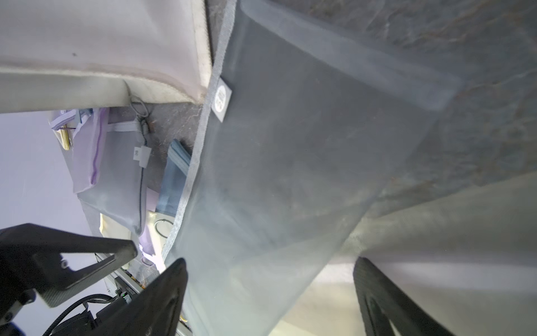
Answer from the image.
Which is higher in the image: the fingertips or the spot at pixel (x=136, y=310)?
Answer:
The fingertips.
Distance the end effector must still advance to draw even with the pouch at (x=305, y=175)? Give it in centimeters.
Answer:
Approximately 3.8cm.
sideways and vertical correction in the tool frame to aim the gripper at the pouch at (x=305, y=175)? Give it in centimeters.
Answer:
Right by 2.1cm, up by 3.0cm.
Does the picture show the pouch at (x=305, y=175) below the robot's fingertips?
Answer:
No.
